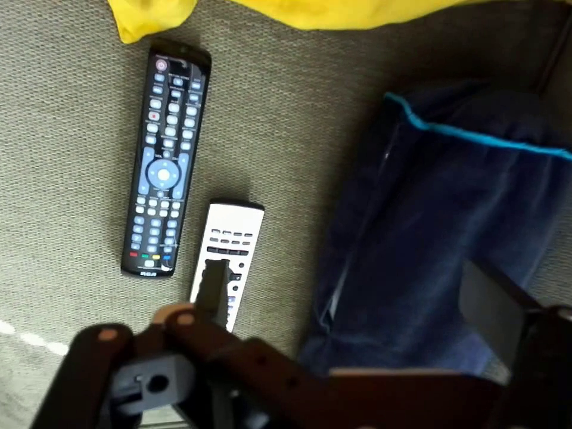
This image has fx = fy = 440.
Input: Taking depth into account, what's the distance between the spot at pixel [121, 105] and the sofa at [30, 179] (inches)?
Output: 4.0 in
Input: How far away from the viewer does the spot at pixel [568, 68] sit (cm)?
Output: 39.8 cm
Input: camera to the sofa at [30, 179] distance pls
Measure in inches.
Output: 14.2 in
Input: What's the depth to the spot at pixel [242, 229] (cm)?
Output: 40.4 cm
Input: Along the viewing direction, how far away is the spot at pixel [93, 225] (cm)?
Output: 38.9 cm
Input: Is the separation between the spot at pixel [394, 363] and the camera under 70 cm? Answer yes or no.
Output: yes
